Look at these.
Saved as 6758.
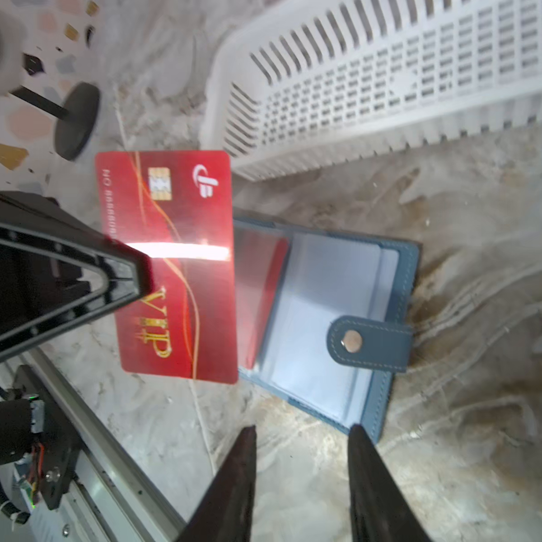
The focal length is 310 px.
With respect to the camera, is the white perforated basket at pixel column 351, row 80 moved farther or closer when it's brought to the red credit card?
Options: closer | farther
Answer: closer
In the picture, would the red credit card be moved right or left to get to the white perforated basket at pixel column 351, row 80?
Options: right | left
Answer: right
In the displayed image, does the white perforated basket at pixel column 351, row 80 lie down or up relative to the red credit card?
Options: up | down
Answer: up
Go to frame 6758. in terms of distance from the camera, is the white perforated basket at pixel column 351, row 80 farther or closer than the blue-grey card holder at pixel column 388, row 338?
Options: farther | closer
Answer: farther
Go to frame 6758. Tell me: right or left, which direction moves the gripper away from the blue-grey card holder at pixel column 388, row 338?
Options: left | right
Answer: left
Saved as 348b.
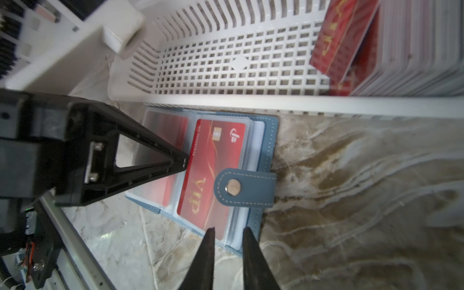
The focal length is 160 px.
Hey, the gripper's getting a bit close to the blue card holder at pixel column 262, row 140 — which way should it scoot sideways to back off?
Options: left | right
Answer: left
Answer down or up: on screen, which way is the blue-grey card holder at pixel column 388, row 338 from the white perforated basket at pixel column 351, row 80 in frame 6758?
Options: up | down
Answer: down
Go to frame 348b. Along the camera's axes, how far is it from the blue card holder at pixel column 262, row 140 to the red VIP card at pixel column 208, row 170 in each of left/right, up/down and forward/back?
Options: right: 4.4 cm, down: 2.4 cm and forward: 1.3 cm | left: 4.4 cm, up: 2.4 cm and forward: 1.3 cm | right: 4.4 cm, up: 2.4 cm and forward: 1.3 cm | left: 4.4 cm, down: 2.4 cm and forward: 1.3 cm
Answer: left: 4.4 cm, down: 2.4 cm and forward: 1.3 cm
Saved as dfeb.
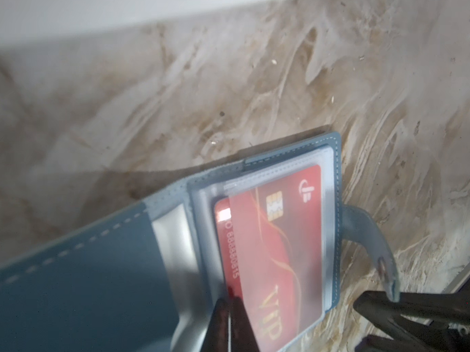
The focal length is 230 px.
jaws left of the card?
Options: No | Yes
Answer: Yes
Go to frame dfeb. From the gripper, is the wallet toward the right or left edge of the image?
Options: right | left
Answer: left
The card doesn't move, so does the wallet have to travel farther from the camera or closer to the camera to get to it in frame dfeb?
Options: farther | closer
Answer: farther
